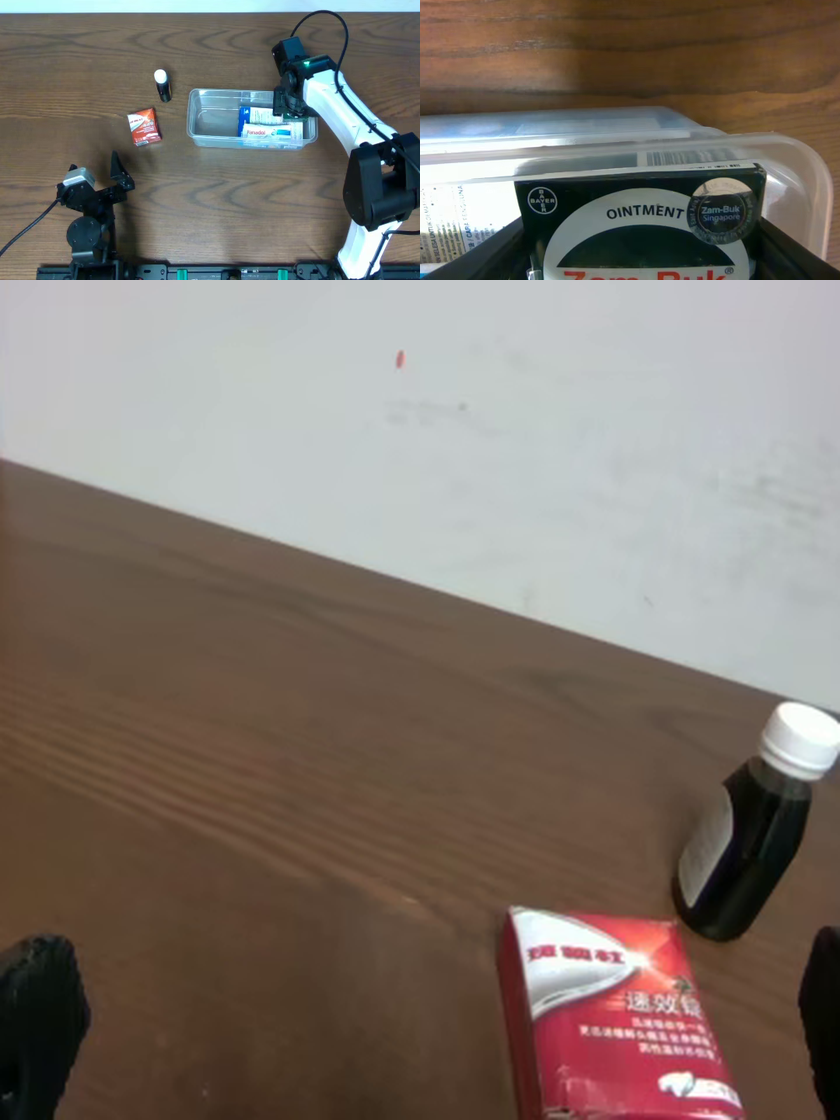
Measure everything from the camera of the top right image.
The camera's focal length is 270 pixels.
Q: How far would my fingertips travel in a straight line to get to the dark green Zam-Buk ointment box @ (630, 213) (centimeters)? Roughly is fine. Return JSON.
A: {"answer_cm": 3}
